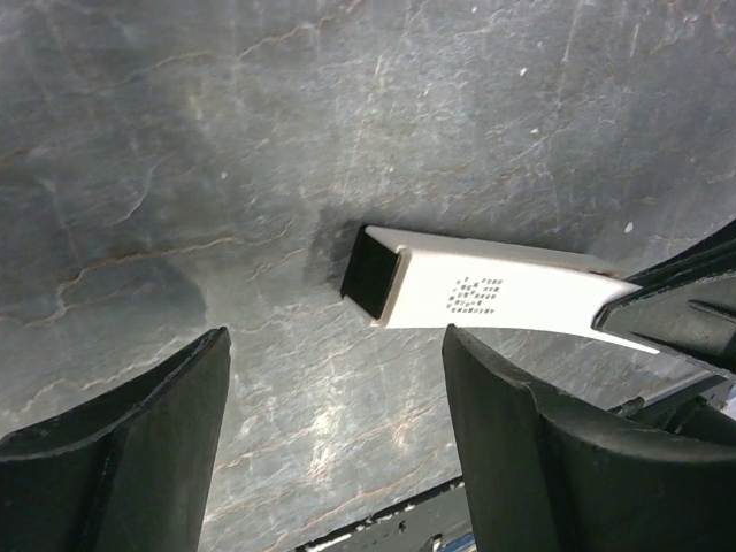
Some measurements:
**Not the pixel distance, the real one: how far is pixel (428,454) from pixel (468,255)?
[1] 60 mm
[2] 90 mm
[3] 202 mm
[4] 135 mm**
4

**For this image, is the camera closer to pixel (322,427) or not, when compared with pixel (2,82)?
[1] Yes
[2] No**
2

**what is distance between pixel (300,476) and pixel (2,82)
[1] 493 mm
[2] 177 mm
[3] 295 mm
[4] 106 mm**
2

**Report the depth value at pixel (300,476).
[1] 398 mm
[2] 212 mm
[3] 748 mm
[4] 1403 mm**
2

